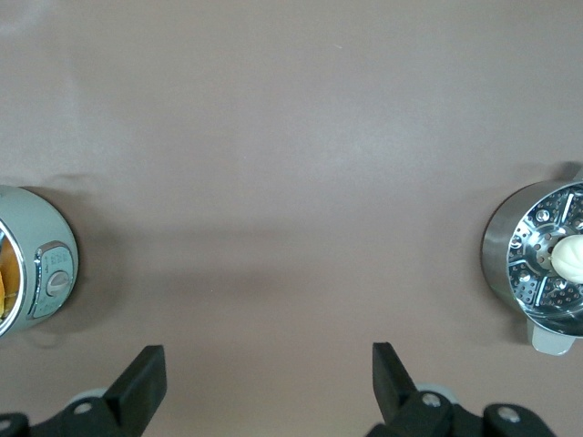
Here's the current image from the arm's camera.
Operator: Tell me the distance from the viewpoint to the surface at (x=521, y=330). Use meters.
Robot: 0.603 meters, roughly.
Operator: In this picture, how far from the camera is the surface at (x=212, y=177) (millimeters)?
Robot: The camera is 598 millimeters from the surface at (x=212, y=177).
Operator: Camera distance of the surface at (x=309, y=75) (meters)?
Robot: I'd say 0.571 meters.
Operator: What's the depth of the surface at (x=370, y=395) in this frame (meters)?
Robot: The depth is 0.629 meters.
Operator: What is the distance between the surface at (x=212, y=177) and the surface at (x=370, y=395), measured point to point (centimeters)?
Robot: roughly 47.5 centimeters
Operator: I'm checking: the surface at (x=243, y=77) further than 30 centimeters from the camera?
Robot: yes
